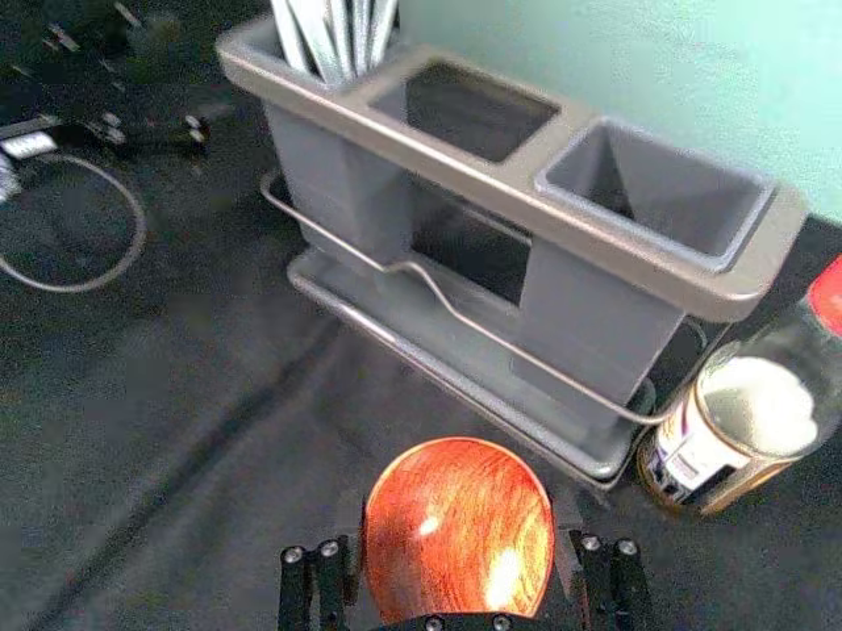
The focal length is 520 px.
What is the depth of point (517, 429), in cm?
27.8
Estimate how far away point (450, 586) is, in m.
0.158
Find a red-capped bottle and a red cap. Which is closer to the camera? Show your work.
Red-capped bottle: at (761, 406), depth ≈ 18.4 cm
Red cap: at (822, 285), depth ≈ 15.2 cm
Compare the depths: 15.2 < 18.4
Closer: red cap
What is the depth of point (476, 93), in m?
0.212
